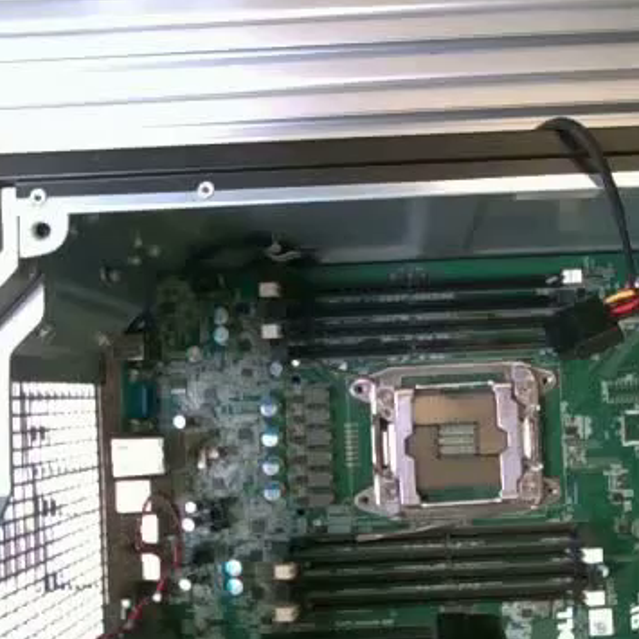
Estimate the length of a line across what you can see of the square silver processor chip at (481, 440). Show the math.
Real size ~ 8.4 cm
Endpoints: (373, 444), (540, 438)
Size in pixels = sqrt((540 - 373)**2 + (444 - 438)**2) = 167 px
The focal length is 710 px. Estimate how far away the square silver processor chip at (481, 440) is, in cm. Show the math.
Depth = focal length * real size / size in pixels = 710 * 8.4 / 167 = 35.7 cm
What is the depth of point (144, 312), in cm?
35.8
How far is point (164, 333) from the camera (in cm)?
36.2
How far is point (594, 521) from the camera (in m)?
0.358
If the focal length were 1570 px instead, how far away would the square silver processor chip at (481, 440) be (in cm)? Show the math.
Depth = focal length * real size / size in pixels = 1570 * 8.4 / 167 = 79.0 cm
